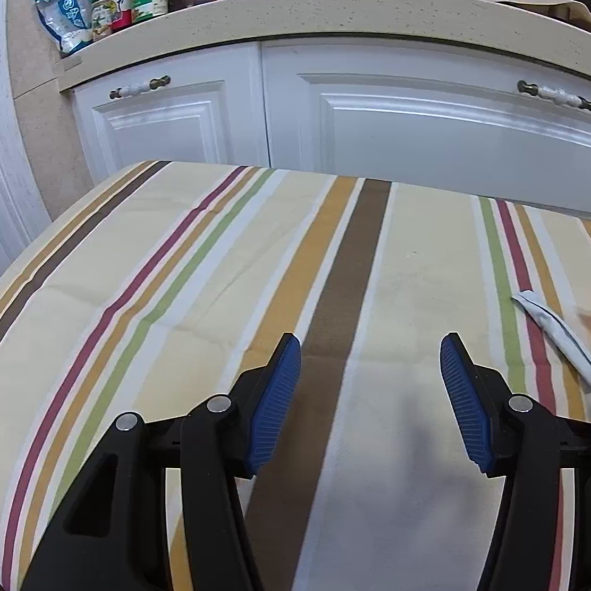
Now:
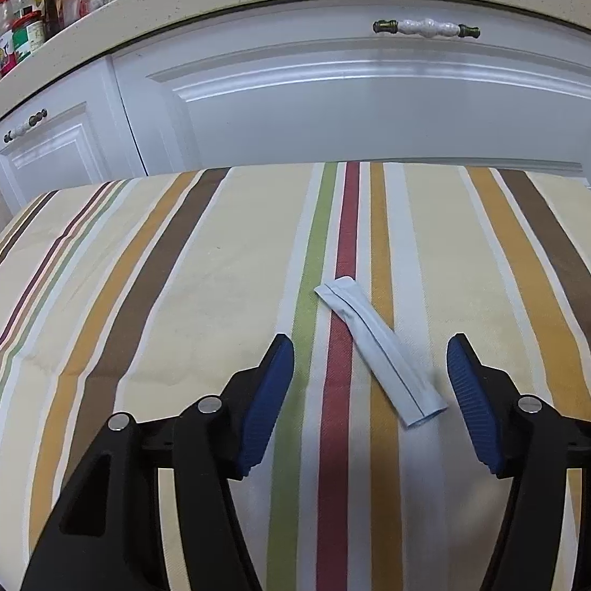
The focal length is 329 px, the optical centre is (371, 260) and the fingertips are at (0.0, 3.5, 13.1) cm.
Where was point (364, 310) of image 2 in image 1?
[552, 314]
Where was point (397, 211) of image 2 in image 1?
[546, 247]
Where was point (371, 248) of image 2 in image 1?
[537, 271]
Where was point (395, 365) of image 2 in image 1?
[585, 353]
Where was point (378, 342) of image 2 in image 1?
[572, 337]
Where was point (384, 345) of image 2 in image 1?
[576, 340]
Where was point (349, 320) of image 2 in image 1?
[546, 321]
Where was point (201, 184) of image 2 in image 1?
[367, 191]
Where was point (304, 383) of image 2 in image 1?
[519, 363]
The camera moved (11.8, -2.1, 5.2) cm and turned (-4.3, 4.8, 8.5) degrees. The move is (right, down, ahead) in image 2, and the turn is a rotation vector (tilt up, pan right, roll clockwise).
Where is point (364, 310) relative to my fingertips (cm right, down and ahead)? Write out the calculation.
In image 1: (552, 314)
Lens distortion: too large to triangulate
Estimated depth: about 16.7 cm
Right of the camera = (x - centre x) * depth / focal length = (364 - 371) * 16.7 / 329 = -0.4 cm
Down from the camera = (y - centre y) * depth / focal length = (310 - 260) * 16.7 / 329 = 2.5 cm
From the fingertips = (right, down, depth) - fingertips = (-0.4, 2.5, 16.7) - (0.0, 3.5, 13.1) = (-0.4, -1.0, 3.6) cm
Between the fingers? no
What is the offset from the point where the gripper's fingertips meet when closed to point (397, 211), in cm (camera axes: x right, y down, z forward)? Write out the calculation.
In image 1: (546, 247)
Lens distortion: too large to triangulate
Estimated depth: about 23.8 cm
Right of the camera = (x - centre x) * depth / focal length = (397 - 371) * 23.8 / 329 = 1.9 cm
Down from the camera = (y - centre y) * depth / focal length = (211 - 260) * 23.8 / 329 = -3.5 cm
From the fingertips = (right, down, depth) - fingertips = (1.9, -3.5, 23.8) - (0.0, 3.5, 13.1) = (1.9, -7.0, 10.7) cm
Between the fingers? no
